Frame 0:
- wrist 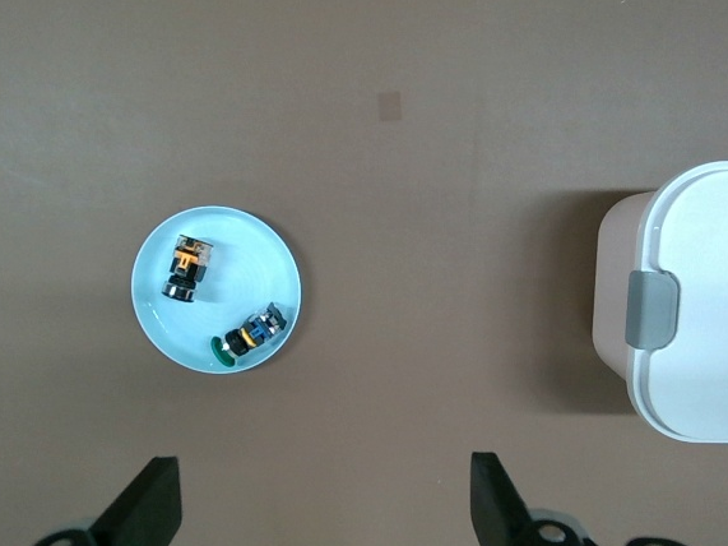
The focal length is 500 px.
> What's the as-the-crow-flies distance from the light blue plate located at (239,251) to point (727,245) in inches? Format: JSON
{"result_in": 17.9}
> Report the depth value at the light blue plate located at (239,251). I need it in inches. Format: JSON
{"result_in": 21.5}
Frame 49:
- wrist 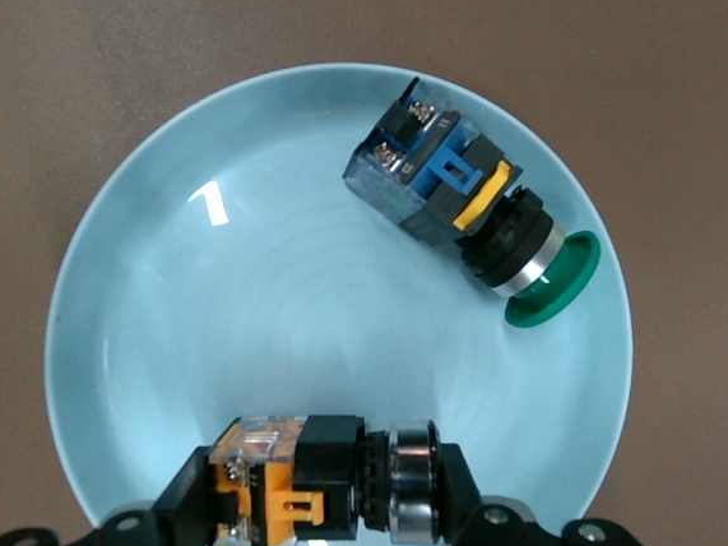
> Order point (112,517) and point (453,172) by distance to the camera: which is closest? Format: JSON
{"result": "point (112,517)"}
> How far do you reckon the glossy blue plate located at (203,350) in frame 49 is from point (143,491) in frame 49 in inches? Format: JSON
{"result_in": 1.9}
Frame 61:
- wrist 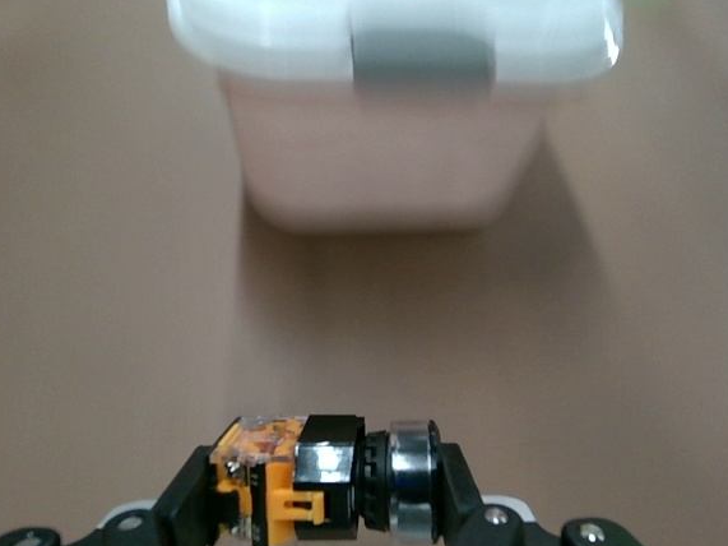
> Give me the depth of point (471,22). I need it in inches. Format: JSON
{"result_in": 9.2}
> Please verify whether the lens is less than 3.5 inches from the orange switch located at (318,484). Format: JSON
{"result": false}
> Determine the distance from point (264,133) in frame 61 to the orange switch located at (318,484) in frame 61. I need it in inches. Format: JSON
{"result_in": 7.8}
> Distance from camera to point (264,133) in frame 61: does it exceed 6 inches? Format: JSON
{"result": true}
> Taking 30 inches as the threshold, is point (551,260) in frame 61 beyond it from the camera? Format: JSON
{"result": false}
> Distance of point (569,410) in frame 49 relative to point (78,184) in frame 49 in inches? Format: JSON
{"result_in": 7.4}
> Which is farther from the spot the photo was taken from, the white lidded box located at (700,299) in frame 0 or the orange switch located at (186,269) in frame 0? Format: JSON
{"result": "orange switch"}
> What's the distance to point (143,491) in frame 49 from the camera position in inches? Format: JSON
{"result_in": 6.2}
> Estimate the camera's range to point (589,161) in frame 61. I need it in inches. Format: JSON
{"result_in": 16.5}
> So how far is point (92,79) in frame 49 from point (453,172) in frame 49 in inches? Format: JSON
{"result_in": 4.9}
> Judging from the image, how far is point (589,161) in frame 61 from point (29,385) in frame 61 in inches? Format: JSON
{"result_in": 17.2}
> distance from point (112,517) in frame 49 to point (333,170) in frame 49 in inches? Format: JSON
{"result_in": 4.7}
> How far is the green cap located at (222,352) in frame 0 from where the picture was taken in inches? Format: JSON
{"result_in": 21.0}
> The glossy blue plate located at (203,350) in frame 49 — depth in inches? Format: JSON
{"result_in": 6.5}
